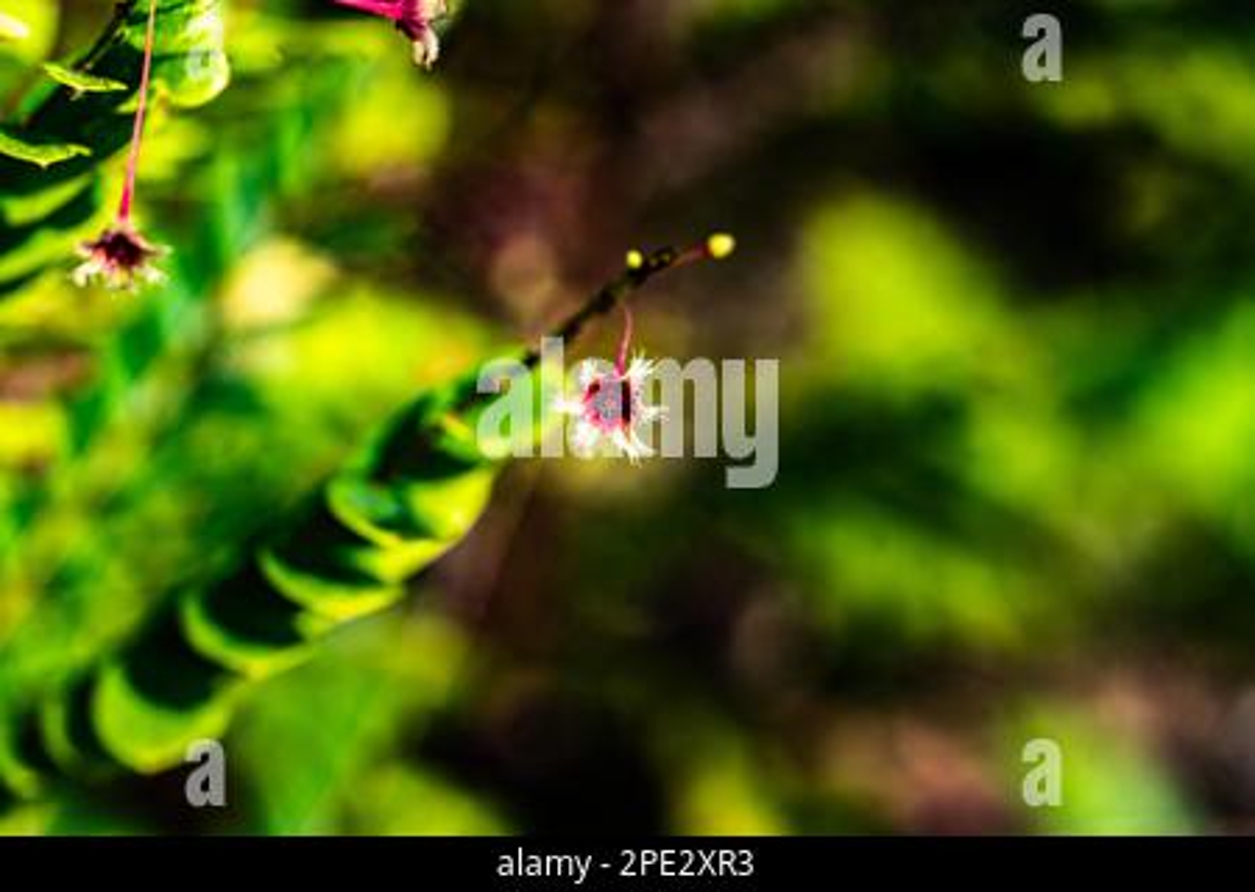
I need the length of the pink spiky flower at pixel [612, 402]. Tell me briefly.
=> About 1.0 cm.
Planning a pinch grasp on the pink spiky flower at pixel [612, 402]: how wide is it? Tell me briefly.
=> 0.7 cm wide.
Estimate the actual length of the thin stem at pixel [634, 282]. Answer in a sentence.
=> I make the thin stem at pixel [634, 282] about 1.5 cm.
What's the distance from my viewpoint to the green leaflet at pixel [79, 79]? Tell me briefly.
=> Estimated at 14.3 cm.
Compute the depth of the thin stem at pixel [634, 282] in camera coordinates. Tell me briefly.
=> Estimated at 15.8 cm.
